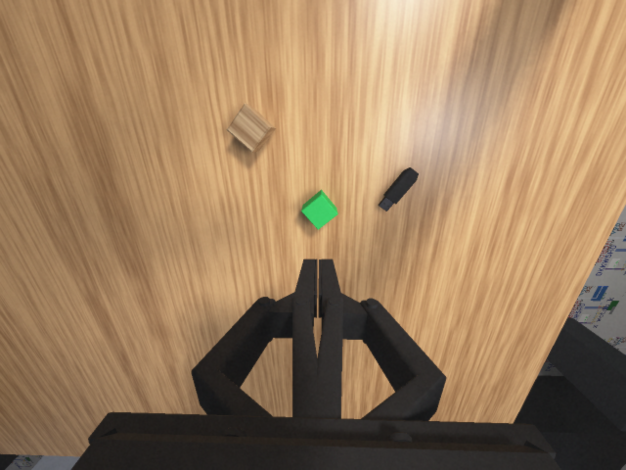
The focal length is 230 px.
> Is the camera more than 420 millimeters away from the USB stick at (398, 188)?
no
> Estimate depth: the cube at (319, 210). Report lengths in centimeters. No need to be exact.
approx. 24 centimeters
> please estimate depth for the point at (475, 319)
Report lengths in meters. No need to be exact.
approx. 0.32 meters
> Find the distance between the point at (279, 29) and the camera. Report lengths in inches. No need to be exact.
approx. 8 inches
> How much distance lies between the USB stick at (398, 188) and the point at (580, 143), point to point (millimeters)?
approx. 182 millimeters
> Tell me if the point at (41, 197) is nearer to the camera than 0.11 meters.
no
